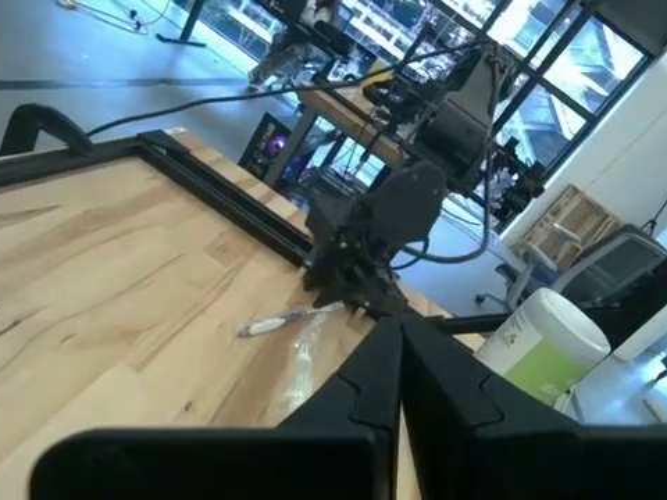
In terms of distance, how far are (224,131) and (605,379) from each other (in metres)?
3.724

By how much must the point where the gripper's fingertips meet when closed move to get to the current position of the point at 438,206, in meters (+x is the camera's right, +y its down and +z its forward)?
(0.085, -0.063, 0.325)

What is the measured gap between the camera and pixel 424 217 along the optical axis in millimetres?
442

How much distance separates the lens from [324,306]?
651 mm

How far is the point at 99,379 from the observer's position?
1.257ft

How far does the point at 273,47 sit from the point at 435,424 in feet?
14.933

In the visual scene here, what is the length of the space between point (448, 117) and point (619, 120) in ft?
14.721

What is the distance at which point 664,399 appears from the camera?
13.015 ft

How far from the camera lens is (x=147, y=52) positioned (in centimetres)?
381.5

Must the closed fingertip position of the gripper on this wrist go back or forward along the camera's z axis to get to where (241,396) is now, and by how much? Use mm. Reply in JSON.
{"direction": "forward", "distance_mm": 339}

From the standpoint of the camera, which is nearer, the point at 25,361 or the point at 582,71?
the point at 25,361

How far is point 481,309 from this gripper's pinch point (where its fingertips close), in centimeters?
345.3

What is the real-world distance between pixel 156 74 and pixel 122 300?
357.0 centimetres

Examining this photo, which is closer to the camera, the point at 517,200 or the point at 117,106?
the point at 517,200

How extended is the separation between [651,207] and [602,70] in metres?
1.386

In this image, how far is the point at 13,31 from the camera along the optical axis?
2786mm

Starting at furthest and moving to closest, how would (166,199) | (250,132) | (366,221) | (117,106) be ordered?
(250,132) > (117,106) > (166,199) > (366,221)

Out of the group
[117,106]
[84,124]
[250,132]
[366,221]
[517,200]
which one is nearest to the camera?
[366,221]

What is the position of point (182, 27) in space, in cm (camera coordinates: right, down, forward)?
(-145.8, -216.5, 445.9)

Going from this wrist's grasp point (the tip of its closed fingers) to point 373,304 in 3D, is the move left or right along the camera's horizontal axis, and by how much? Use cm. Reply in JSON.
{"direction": "right", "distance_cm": 4.5}

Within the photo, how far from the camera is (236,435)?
0.116 ft

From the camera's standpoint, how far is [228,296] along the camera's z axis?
55.6cm

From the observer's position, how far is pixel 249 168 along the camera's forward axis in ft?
8.648

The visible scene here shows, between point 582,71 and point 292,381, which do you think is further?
point 582,71

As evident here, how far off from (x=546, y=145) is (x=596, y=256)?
2426 millimetres

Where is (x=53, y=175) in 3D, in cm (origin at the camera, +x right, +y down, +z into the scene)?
(-33.5, -8.9, 55.8)

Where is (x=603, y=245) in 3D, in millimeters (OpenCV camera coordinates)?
(1429, -26, 2283)
